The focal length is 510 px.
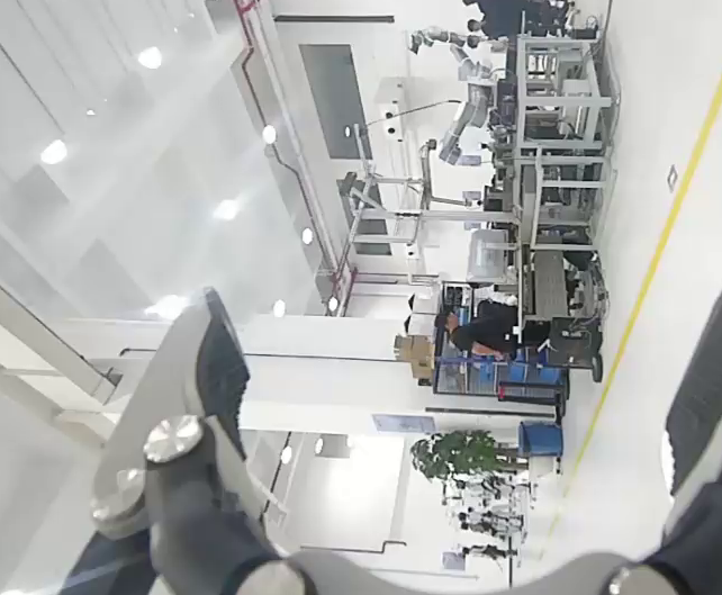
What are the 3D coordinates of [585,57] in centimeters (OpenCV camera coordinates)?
(195.8, -210.2, 389.8)

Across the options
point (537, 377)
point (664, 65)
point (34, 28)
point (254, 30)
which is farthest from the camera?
point (254, 30)

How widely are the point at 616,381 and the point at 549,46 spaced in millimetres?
2968

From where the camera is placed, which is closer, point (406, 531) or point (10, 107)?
point (10, 107)

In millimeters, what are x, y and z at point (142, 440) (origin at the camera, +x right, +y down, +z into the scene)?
(-35, 23, 97)

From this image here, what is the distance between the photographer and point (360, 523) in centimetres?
756.2

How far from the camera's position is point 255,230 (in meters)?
7.133

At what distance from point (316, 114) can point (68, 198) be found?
3.610 meters

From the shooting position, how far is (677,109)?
7.811 feet

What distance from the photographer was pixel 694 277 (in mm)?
2211

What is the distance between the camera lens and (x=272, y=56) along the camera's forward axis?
6530 mm

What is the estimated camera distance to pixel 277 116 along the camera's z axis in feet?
22.992

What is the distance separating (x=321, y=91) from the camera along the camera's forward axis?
7.107 meters

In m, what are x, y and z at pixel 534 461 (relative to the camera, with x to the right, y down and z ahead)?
(2.116, 1.954, 5.871)

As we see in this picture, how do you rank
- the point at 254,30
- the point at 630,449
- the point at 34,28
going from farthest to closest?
the point at 254,30
the point at 34,28
the point at 630,449

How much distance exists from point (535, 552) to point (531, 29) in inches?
245.87

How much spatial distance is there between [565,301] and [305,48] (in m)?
4.990

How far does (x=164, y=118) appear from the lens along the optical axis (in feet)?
17.476

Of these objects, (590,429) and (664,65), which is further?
(590,429)

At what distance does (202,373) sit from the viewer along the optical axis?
10.6 cm

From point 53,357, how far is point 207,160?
2481 mm

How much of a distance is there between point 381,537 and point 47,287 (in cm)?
513.5
